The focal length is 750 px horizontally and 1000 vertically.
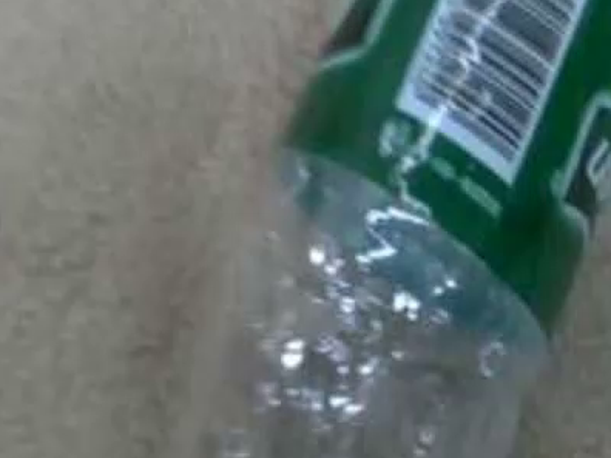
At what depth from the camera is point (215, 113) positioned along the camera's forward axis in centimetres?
19.3

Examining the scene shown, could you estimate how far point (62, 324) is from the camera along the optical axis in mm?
185

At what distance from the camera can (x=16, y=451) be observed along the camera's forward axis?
7.07 inches

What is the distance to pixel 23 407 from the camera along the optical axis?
18.1cm

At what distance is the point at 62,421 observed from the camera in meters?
0.181

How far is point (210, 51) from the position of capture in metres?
0.196

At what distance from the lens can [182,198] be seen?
7.46 inches

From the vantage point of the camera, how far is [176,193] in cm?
19.0

